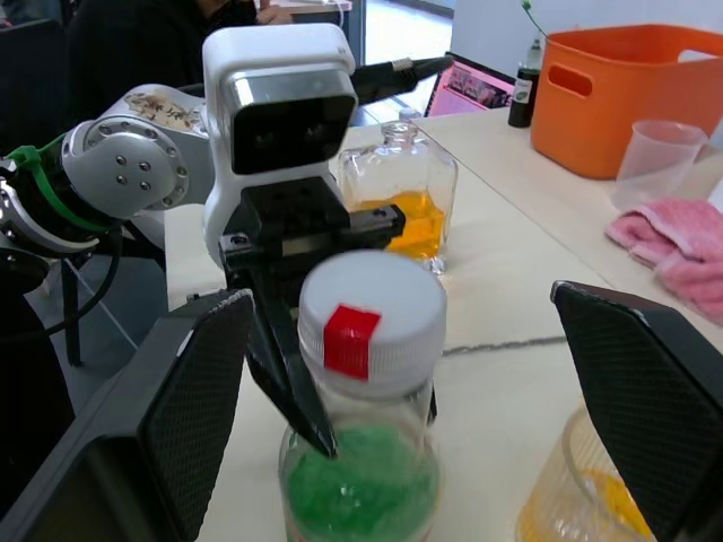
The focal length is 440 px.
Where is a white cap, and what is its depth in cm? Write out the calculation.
Position in the image: (373, 309)
Endpoints: (298, 324), (445, 324)
Span in the image = 445 - 298 = 147 px
Real span ≈ 3.5 cm
Distance = focal length × real span / span in the image = 440 × 3.5 / 147 = 10.5 cm
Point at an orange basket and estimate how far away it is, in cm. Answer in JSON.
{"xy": [606, 78], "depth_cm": 50.7}
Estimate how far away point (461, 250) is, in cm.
44.9
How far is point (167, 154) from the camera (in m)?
0.236
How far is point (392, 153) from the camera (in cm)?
34.9
